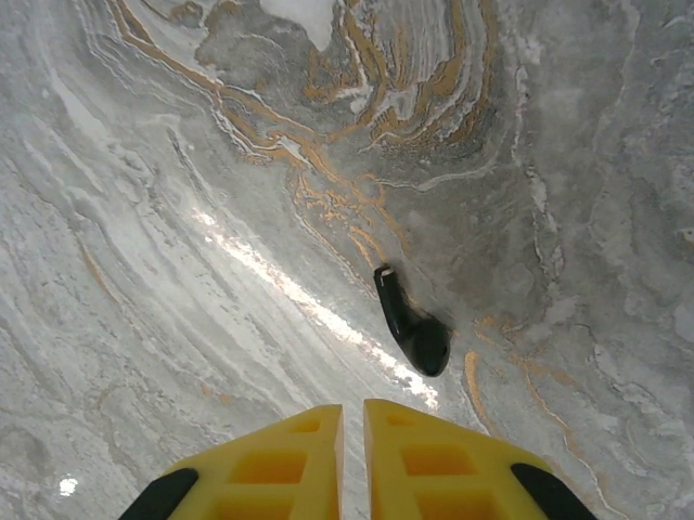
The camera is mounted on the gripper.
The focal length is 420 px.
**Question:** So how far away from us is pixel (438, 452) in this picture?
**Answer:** around 7.1 cm

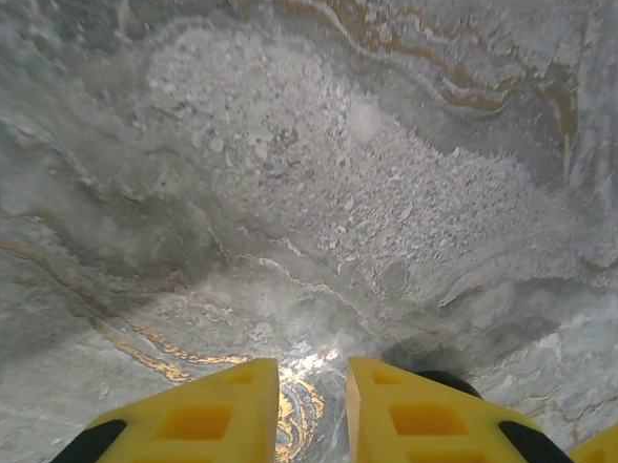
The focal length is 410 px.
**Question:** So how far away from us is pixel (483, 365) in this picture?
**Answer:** around 17.0 cm

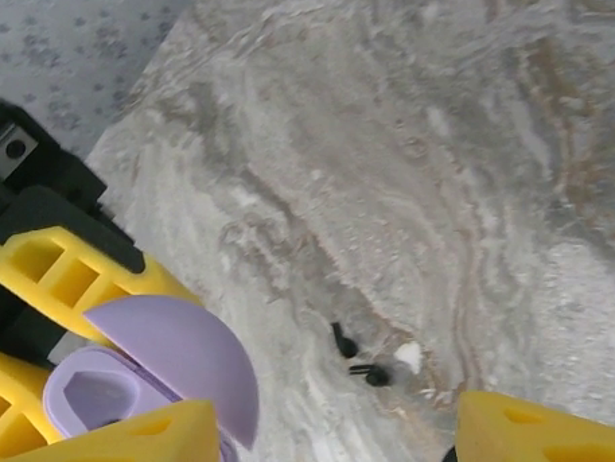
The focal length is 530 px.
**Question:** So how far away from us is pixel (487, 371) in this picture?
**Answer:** around 32.3 cm

